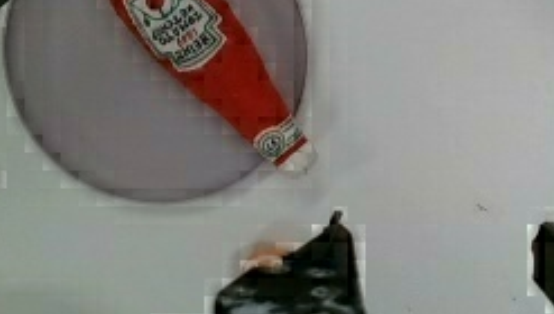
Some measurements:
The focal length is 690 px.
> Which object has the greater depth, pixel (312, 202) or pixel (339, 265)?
Pixel (312, 202).
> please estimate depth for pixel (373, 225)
57.7 cm.
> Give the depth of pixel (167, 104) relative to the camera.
54.9 cm.
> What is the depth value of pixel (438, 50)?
57.4 cm.
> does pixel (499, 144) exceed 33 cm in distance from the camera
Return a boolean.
True
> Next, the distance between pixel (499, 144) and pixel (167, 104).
27.7 cm.
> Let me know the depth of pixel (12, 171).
57.2 cm.
